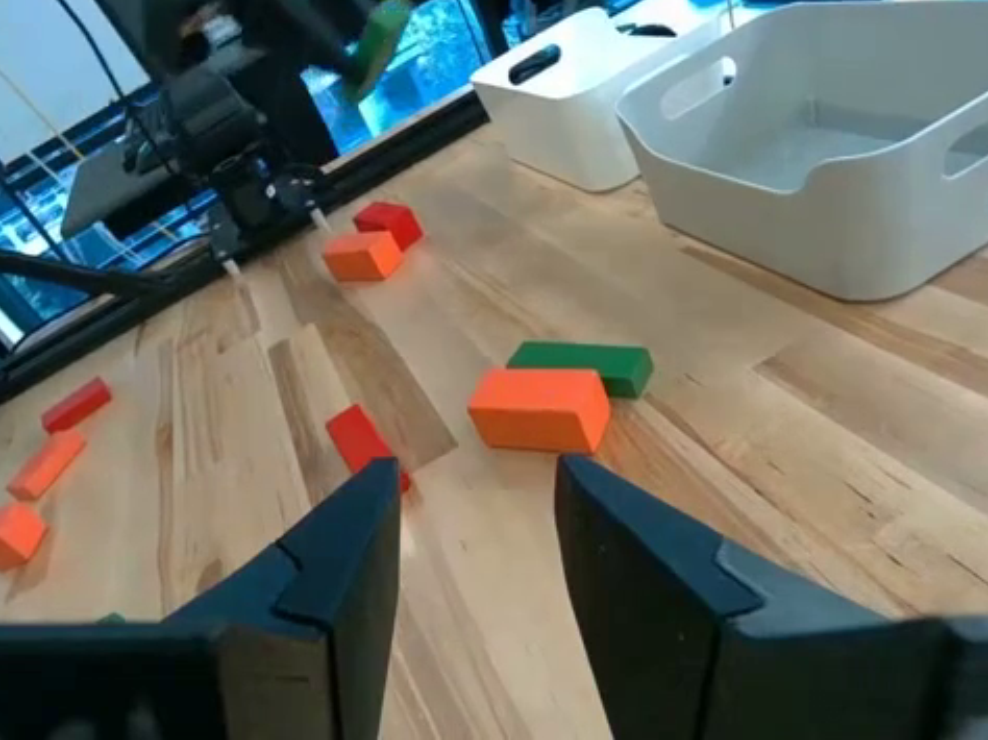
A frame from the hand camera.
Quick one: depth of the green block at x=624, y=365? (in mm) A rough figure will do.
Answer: 337 mm.
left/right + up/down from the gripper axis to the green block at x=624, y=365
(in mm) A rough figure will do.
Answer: 92 mm to the right, then 62 mm down.
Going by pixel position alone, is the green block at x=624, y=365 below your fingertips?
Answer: No.
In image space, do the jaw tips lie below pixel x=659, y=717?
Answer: No.
